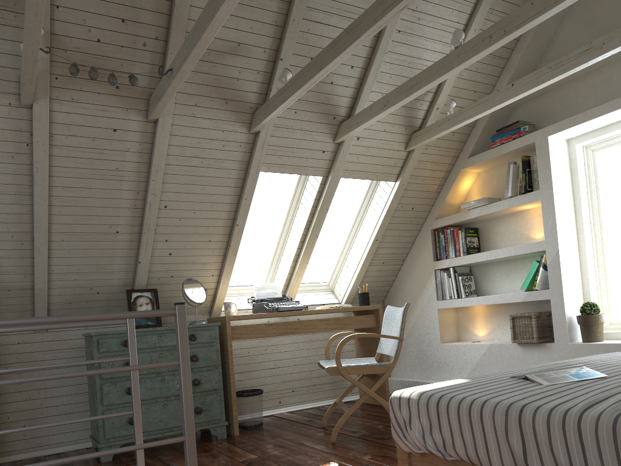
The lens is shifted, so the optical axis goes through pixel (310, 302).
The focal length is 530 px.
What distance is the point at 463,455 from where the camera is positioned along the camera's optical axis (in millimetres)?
1647

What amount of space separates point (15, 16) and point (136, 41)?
518 millimetres

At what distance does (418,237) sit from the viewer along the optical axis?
14.8 ft

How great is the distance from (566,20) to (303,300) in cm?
273

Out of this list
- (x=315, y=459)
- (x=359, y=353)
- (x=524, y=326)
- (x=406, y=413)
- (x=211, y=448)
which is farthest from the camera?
(x=359, y=353)

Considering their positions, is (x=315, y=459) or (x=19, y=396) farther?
(x=19, y=396)

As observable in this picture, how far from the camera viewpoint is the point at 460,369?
4.17 metres

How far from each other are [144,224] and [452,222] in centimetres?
231

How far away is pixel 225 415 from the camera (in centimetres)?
368

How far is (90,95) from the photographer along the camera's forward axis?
268cm

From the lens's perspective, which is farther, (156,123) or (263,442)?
(263,442)

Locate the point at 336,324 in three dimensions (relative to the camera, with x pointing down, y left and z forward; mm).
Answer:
(172, -197, 4070)

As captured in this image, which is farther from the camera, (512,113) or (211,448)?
(512,113)

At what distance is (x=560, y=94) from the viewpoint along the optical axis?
353 centimetres

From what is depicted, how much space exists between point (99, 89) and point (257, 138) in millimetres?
913

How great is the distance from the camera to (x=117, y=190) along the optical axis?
3.09 meters

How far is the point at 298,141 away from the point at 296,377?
6.41 ft

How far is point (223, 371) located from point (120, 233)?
113 centimetres

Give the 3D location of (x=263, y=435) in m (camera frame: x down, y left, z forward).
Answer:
(0.88, 0.31, 3.51)

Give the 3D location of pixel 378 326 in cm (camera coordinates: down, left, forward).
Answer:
(19, -54, 425)

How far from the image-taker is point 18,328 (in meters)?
2.24

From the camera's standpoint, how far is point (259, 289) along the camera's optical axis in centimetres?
411

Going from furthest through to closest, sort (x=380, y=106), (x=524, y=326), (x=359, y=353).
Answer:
(x=359, y=353), (x=524, y=326), (x=380, y=106)
